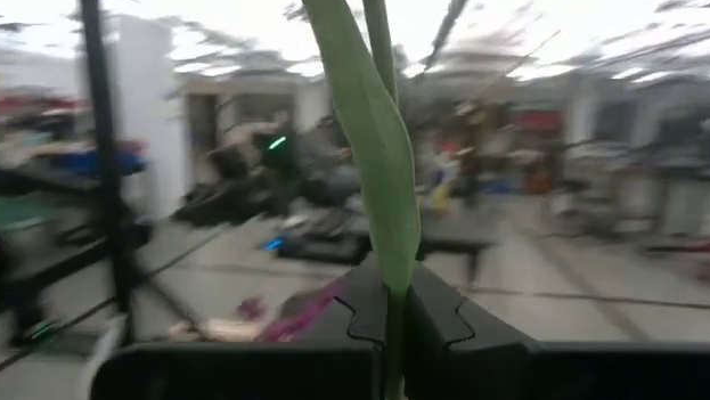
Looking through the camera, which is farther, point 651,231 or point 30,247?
point 651,231

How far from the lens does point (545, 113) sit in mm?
4273

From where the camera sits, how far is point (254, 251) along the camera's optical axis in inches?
141.39

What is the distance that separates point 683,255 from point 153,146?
552.7cm

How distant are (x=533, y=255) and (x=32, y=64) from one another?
196.82 inches

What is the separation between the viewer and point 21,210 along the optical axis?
3265 millimetres

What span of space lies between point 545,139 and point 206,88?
13.145 feet

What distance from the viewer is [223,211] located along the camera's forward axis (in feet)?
1.604

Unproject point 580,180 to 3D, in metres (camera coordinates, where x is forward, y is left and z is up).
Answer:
(4.318, -2.642, 0.227)

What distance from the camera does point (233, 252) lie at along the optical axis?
3538 mm

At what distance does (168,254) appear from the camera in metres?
3.423

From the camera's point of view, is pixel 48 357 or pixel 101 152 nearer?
pixel 101 152

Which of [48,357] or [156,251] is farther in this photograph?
[156,251]

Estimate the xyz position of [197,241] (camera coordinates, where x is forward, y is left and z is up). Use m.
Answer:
(3.803, 1.634, -0.425)

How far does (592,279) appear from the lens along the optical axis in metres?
3.162

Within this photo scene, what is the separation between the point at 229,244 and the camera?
3730 mm

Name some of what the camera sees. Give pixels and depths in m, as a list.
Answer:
- long green flower stem (378, 144): 0.081 m

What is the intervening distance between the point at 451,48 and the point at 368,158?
171.73 inches
